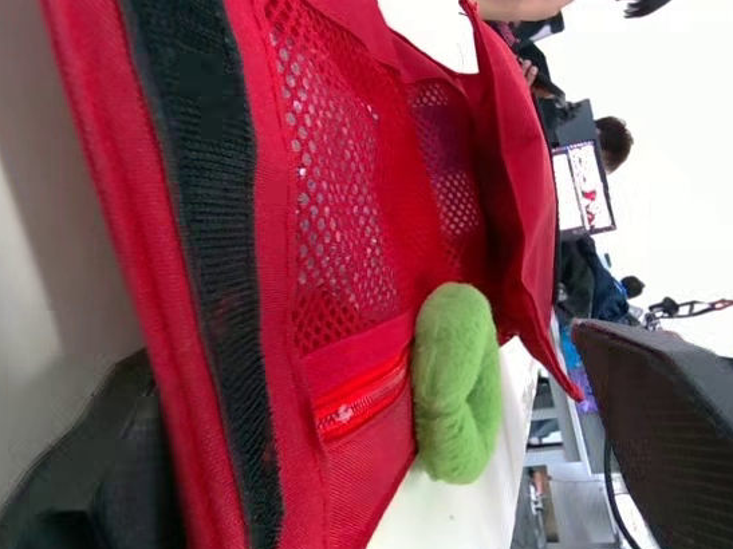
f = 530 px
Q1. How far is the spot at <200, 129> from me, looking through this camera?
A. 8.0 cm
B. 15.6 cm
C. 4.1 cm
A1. A

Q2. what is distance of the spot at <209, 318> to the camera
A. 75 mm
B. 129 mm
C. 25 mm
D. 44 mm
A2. A

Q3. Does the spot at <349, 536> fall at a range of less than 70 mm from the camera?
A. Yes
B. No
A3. B

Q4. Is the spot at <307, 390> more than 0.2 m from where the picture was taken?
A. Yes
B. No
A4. B

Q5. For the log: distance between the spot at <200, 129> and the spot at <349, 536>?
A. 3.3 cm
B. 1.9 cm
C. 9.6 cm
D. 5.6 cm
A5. C

